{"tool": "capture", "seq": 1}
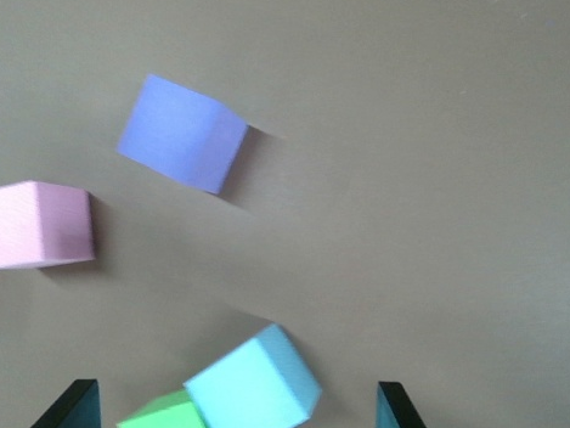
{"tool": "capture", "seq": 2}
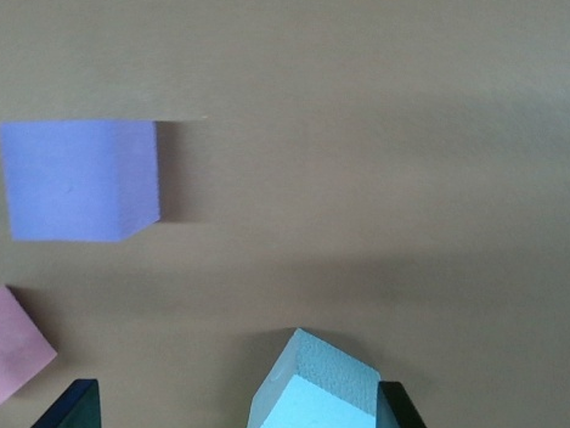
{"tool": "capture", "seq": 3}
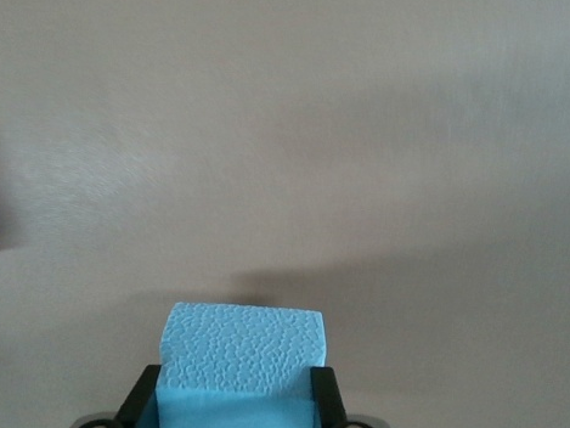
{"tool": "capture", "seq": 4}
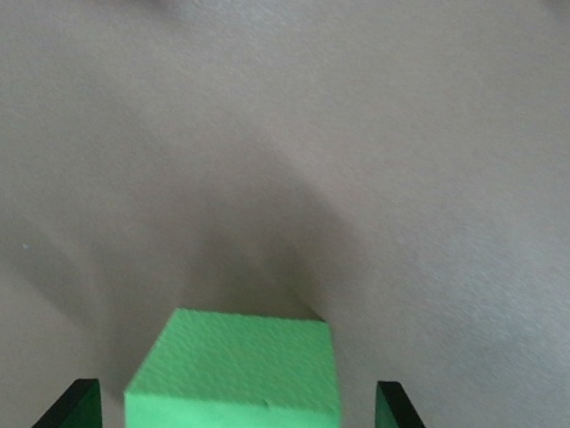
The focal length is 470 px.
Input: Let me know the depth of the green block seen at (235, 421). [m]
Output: 0.127
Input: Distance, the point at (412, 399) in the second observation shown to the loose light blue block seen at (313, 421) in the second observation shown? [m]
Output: 0.089
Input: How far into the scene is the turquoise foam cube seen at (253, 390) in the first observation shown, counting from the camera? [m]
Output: 0.297
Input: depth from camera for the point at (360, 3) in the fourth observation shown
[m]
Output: 0.161
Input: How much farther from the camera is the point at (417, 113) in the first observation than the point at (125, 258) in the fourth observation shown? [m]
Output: 0.161
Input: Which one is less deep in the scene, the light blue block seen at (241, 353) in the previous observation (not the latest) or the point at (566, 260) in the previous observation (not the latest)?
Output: light blue block seen at (241, 353) in the previous observation (not the latest)
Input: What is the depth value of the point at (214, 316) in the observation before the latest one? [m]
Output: 0.178
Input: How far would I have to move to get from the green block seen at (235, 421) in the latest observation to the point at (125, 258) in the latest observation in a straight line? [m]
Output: 0.084
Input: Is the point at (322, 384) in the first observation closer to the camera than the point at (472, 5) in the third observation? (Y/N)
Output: N
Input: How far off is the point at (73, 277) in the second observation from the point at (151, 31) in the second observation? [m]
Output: 0.161
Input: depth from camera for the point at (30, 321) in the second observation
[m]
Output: 0.307
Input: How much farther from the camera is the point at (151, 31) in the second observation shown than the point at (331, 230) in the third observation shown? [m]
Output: 0.039
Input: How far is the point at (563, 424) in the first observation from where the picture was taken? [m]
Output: 0.311
